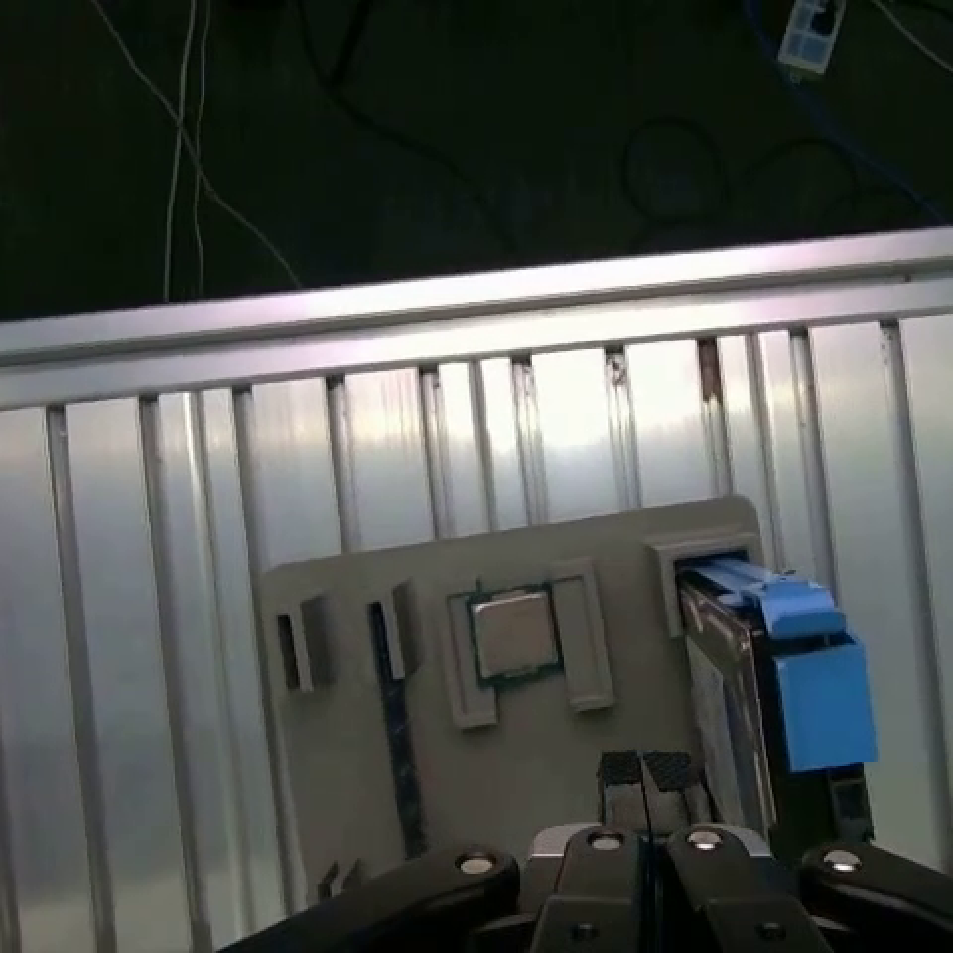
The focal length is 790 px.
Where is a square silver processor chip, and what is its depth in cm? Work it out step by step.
Position in the image: (513, 634)
Edge pixels: (507, 592), (520, 674)
Size in pixels = sqrt((520 - 507)**2 + (674 - 592)**2) = 83 px
Real size ~ 3.4 cm
Depth = focal length * real size / size in pixels = 790 * 3.4 / 83 = 32.4 cm
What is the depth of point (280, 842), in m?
0.33
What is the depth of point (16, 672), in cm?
33.0
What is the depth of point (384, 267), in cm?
117.4
